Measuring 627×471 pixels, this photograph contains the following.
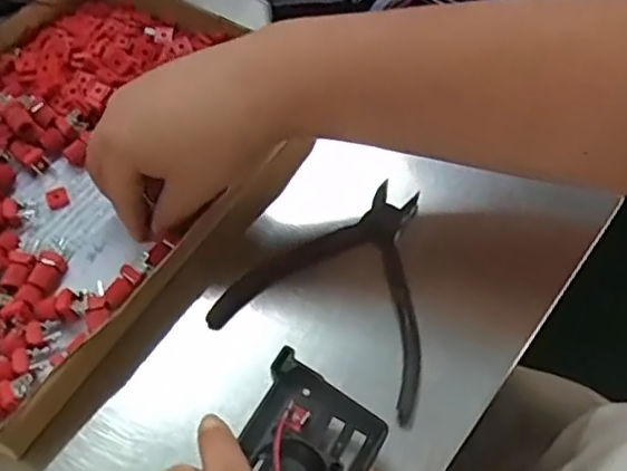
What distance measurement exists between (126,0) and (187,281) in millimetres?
264

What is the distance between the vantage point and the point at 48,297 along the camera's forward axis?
38.2cm

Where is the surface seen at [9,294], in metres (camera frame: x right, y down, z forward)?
(-0.175, 0.034, 0.385)

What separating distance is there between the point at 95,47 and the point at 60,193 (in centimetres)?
12.5

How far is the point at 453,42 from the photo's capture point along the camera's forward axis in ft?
1.157

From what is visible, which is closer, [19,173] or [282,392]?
[282,392]

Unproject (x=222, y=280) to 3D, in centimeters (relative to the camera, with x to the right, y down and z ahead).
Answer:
(-5.3, 2.6, 38.9)

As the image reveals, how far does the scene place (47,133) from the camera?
45.0 centimetres

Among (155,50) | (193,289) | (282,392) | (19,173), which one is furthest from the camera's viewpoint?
(155,50)

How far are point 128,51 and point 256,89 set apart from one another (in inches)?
7.03

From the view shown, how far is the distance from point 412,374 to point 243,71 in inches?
7.40

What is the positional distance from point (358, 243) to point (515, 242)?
11.0cm

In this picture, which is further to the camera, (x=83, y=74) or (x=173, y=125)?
(x=83, y=74)

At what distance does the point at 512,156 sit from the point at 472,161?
0.072ft

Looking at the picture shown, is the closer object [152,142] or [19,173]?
[152,142]

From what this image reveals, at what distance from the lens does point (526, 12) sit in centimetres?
34.2

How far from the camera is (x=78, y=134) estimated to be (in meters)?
0.454

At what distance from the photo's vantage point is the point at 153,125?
355 mm

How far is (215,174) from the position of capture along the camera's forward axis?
380mm

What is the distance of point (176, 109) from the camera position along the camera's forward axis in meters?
0.354

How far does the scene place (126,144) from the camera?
35.5 cm

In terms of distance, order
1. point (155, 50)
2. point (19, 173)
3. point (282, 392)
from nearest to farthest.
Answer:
point (282, 392) → point (19, 173) → point (155, 50)

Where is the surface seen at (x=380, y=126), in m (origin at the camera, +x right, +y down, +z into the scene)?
(0.038, -0.061, 0.374)
